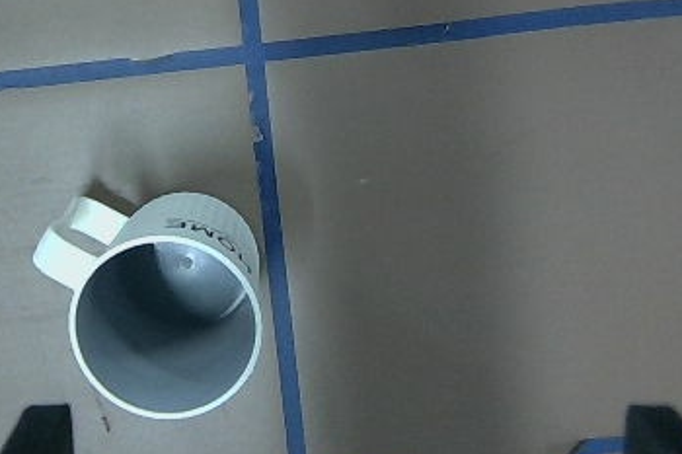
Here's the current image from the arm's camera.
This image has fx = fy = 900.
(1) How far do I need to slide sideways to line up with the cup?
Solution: left: 67mm
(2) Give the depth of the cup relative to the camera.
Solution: about 452mm
